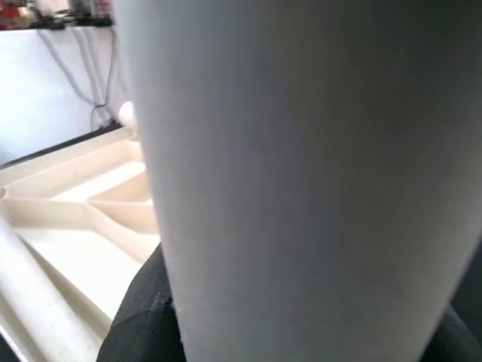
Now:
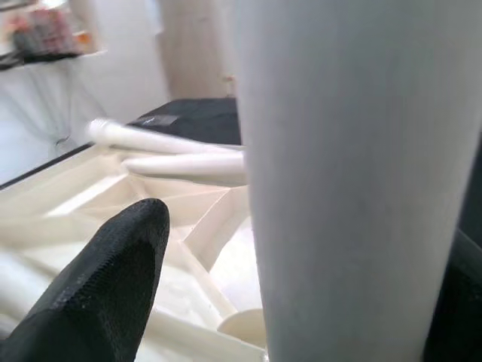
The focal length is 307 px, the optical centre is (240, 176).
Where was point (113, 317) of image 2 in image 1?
on the gripper
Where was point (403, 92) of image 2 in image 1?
out of view
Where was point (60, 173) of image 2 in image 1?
[82, 160]
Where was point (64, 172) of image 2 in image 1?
[86, 159]
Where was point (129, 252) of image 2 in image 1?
on the gripper
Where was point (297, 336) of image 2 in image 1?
out of view
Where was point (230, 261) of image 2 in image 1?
hidden
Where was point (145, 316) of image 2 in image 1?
on the gripper
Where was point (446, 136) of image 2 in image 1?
out of view
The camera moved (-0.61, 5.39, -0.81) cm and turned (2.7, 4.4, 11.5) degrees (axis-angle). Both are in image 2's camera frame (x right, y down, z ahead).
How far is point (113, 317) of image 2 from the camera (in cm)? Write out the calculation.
Same point in image 1: it moves with the camera, so can't triangulate
Depth by eye ≈ 6.3 cm
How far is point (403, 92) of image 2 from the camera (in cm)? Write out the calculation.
Same point in image 1: out of view, so can't triangulate
Depth by eye ≈ 4.1 cm
